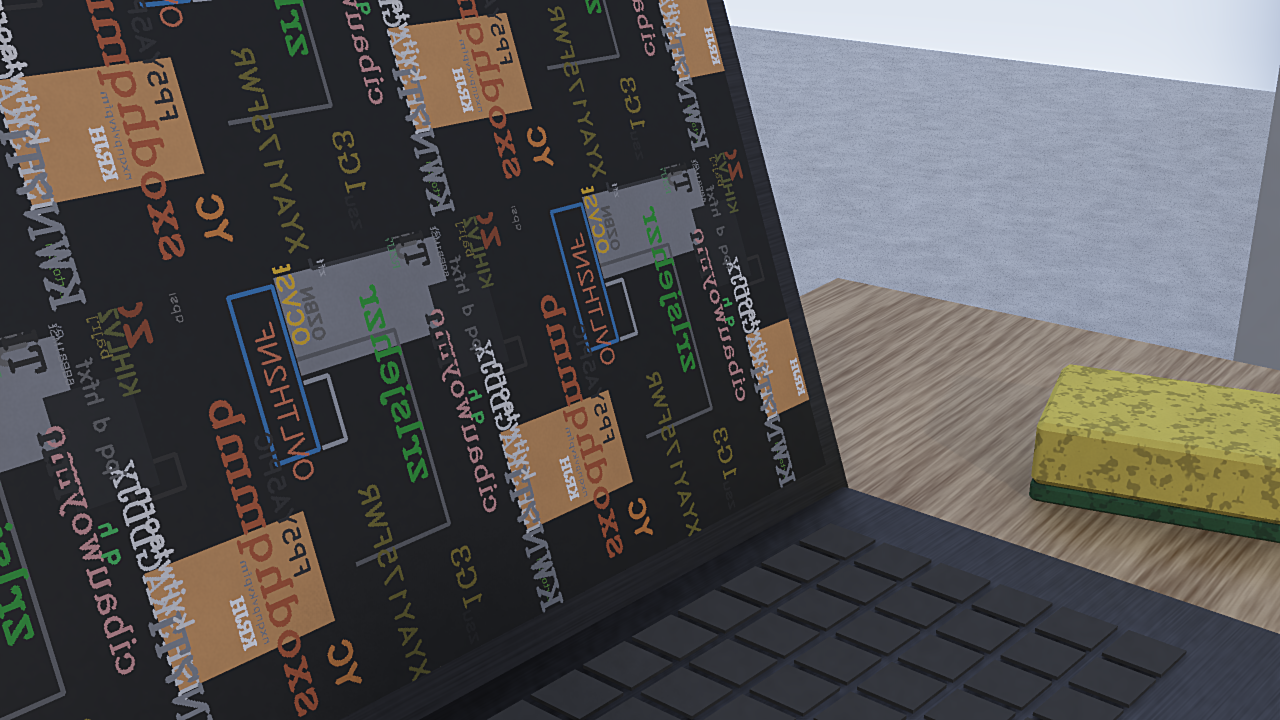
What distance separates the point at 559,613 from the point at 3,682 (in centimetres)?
14.9

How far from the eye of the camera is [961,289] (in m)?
2.87

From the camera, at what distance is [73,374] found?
33.3 cm

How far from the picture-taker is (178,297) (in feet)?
1.16

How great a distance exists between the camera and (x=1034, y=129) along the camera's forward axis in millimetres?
4179

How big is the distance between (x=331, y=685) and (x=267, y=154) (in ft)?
0.40

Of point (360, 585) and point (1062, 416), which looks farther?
point (1062, 416)

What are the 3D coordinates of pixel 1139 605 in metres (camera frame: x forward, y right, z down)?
(0.447, 0.137, 0.068)

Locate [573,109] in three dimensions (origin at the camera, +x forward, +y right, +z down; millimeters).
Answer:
(448, -18, -69)

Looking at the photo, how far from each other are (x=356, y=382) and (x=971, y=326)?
38.7cm

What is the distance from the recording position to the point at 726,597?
0.44 meters

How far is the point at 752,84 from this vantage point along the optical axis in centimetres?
468.1

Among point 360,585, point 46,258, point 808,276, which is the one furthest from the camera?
point 808,276

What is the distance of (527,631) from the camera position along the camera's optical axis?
16.28 inches

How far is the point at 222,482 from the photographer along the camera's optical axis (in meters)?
0.35

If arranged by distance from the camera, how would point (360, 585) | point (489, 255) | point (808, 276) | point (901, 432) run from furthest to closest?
point (808, 276), point (901, 432), point (489, 255), point (360, 585)

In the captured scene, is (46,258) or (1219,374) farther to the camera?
(1219,374)

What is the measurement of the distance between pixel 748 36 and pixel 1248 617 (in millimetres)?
5189

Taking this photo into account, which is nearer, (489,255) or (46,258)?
(46,258)

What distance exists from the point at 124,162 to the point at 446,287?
8.9 centimetres

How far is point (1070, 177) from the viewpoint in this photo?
3688 millimetres

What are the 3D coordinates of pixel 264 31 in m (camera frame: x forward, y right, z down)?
(0.377, -0.087, -0.076)

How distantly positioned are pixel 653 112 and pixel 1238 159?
374.2 cm
